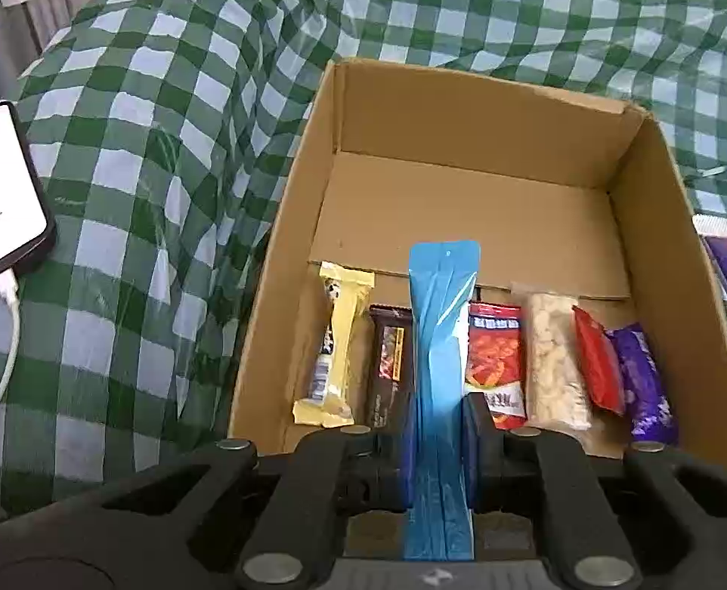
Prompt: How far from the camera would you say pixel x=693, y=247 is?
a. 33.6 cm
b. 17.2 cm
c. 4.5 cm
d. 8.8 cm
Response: a. 33.6 cm

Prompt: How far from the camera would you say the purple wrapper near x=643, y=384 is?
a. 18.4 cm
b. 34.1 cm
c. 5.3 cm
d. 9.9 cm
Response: b. 34.1 cm

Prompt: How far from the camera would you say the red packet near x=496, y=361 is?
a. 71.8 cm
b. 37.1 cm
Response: b. 37.1 cm

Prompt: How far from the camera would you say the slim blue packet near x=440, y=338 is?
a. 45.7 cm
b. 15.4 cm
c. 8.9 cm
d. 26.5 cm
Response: b. 15.4 cm

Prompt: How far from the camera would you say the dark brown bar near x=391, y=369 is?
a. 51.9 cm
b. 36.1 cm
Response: b. 36.1 cm

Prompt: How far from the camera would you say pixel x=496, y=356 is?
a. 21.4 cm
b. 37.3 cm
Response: b. 37.3 cm

